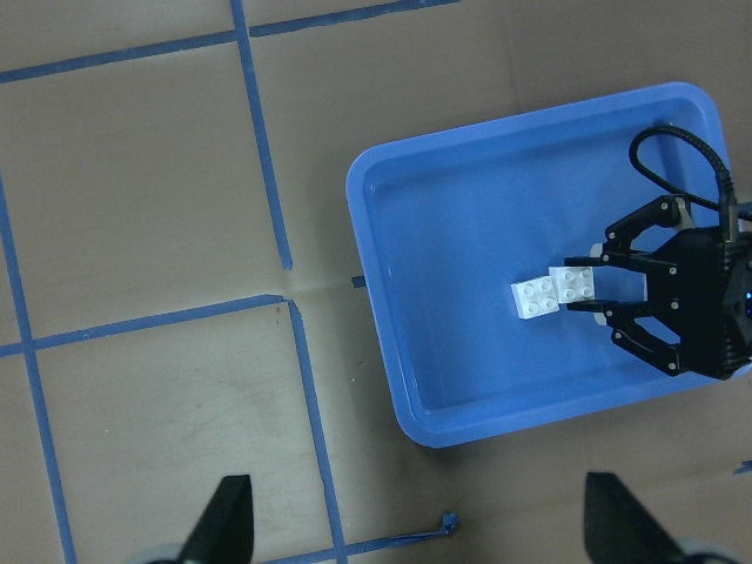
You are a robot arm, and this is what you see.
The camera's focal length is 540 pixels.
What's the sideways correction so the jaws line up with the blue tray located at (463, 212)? 6.5 cm right
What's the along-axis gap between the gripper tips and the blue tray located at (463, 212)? 34.9 cm
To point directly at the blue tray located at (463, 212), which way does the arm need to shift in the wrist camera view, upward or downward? Up
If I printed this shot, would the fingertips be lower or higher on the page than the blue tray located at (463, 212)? Lower
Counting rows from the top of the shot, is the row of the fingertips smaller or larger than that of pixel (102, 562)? Smaller
